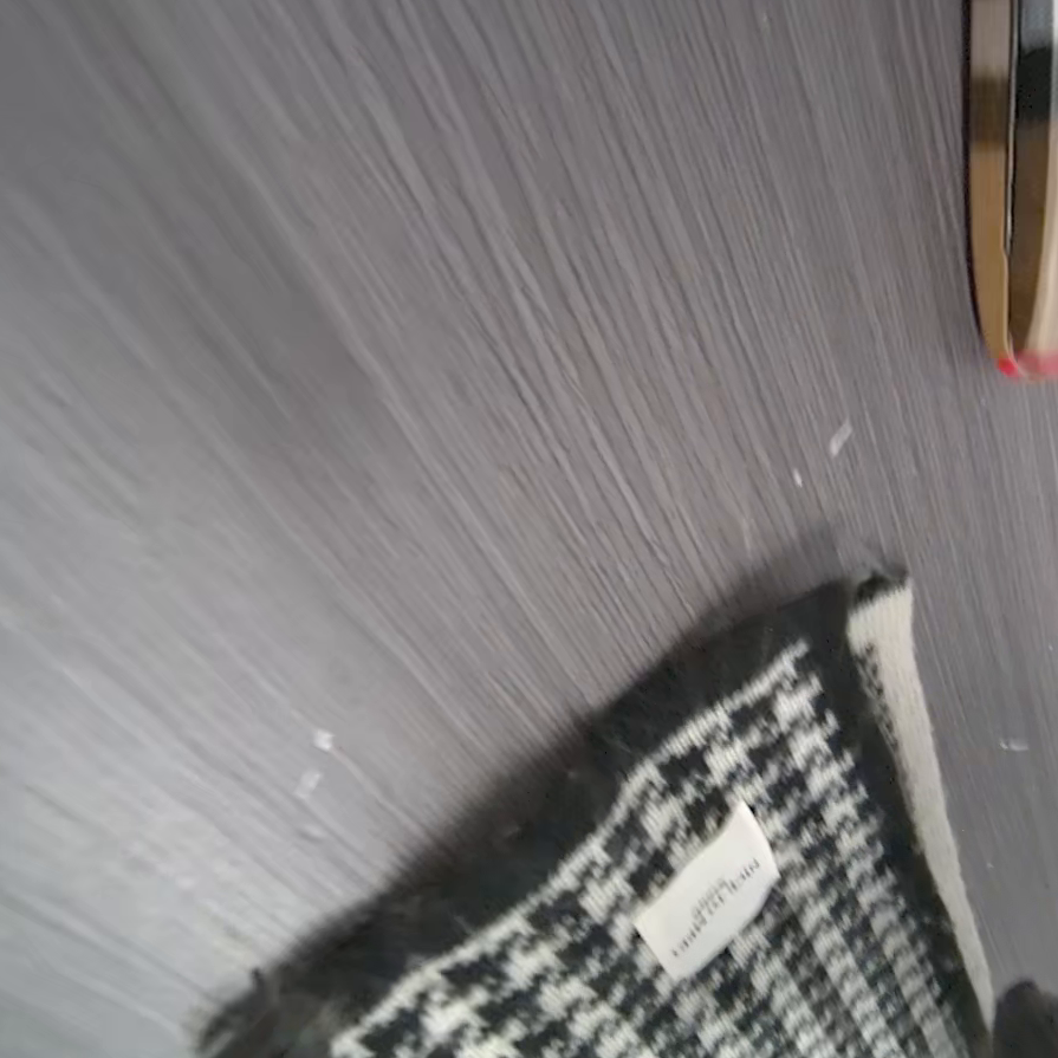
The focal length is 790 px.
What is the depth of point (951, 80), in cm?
21.3
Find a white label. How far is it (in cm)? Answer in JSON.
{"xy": [720, 886], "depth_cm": 25.9}
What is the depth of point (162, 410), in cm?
14.4
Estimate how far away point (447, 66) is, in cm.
15.0
